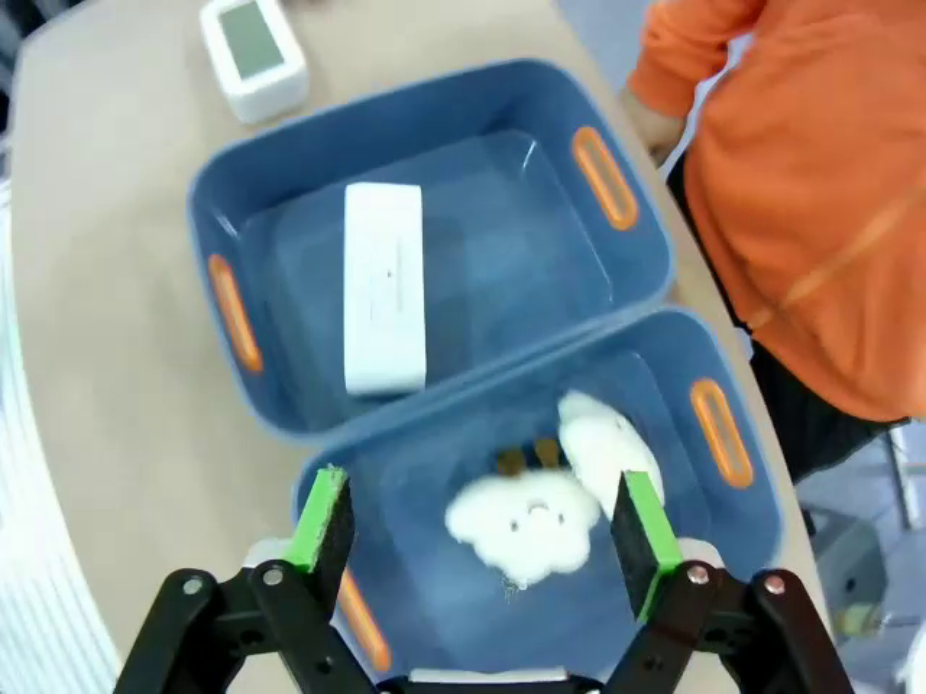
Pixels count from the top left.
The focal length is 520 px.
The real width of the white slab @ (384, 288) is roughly 1.8 in.
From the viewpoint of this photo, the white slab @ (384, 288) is 11.9 in away.
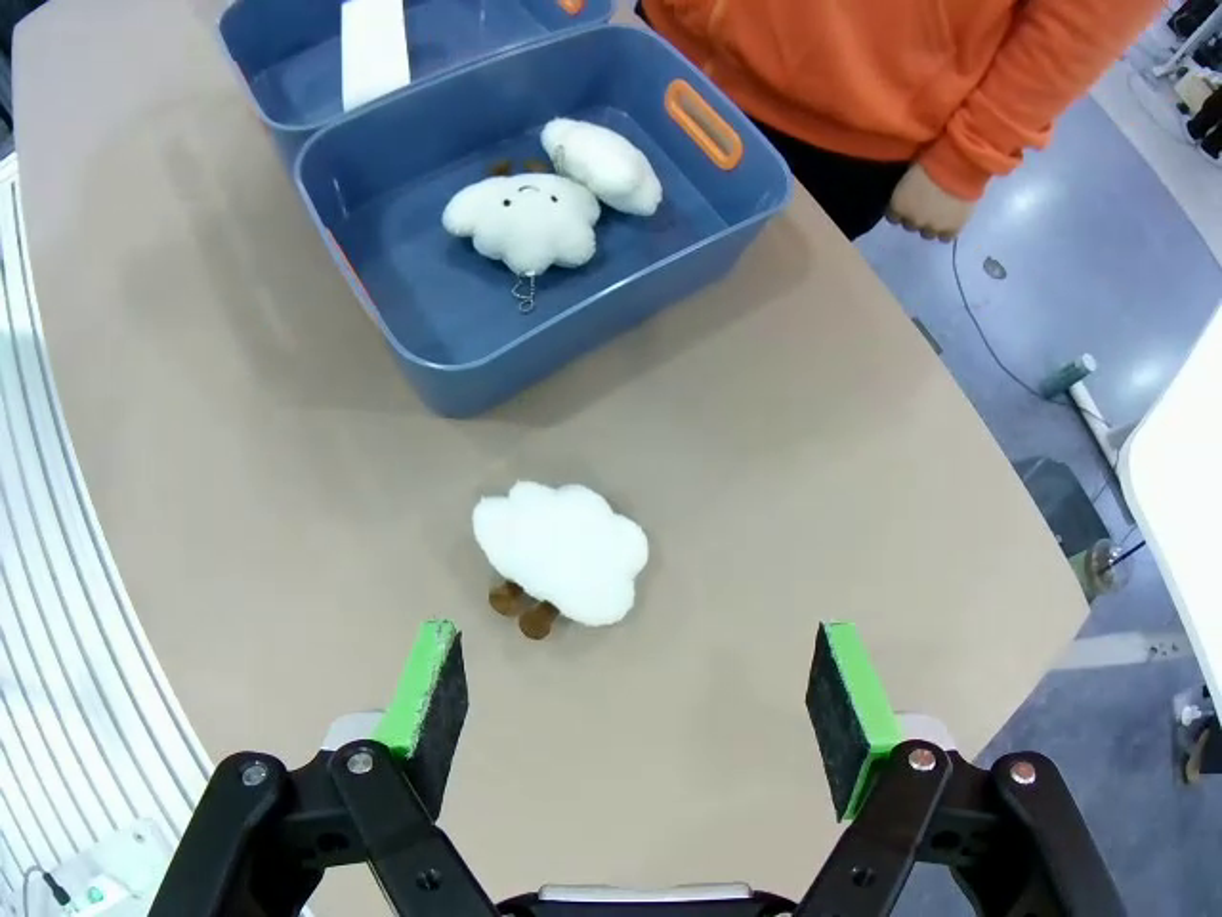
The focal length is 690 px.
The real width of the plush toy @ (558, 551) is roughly 3.4 in.
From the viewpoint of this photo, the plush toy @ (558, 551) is 15.0 in away.
